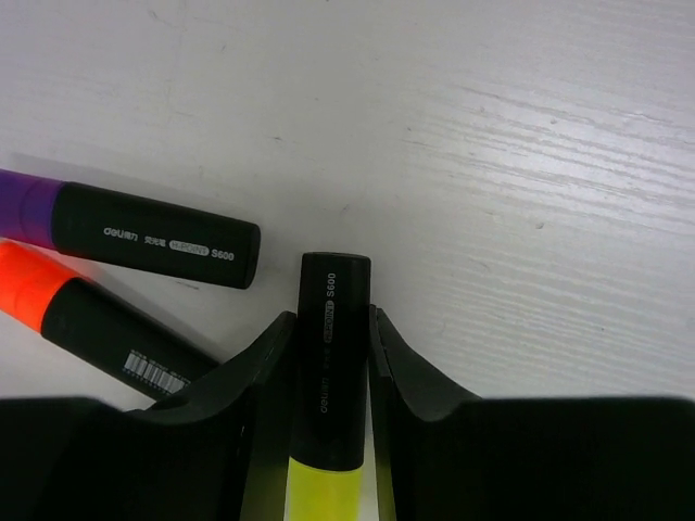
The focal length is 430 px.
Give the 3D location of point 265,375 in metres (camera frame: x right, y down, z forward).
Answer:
(-0.017, 0.023, 0.089)

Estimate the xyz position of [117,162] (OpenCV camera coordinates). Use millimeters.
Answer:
(-88, -38, 161)

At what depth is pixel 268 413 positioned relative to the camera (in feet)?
0.282

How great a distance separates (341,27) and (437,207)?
0.068 m

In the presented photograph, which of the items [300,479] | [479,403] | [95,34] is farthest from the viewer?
[95,34]

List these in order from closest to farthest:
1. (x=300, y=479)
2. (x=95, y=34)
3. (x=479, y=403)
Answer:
(x=479, y=403) → (x=300, y=479) → (x=95, y=34)

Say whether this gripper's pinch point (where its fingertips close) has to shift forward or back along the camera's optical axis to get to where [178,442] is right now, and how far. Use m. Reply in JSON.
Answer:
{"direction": "back", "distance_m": 0.103}

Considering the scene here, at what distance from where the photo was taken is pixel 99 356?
0.514 feet

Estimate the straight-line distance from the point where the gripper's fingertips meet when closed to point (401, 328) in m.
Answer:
0.024

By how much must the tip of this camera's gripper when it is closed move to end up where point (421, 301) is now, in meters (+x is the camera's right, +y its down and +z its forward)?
(0.030, -0.006, 0.000)

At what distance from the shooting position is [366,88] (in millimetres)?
143

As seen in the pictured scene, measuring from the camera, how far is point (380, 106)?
0.143 m

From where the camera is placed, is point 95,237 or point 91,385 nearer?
point 95,237

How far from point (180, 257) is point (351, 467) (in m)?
0.090

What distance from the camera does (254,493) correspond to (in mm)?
75

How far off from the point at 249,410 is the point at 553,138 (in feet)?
0.401

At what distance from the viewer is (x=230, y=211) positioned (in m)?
0.156

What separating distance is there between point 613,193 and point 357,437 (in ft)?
0.368

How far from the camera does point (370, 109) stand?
144 mm

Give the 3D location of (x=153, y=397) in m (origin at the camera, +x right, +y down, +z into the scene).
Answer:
(-0.073, 0.050, 0.159)

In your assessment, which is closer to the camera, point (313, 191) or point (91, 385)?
point (313, 191)

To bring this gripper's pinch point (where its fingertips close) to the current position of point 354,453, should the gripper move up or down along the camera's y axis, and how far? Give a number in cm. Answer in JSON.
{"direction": "down", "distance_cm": 4.0}

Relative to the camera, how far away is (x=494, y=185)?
0.141 meters

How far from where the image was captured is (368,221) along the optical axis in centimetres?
14.9

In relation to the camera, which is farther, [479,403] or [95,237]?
[95,237]

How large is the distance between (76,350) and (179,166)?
3.08 inches

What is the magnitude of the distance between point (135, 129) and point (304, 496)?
14.2 centimetres
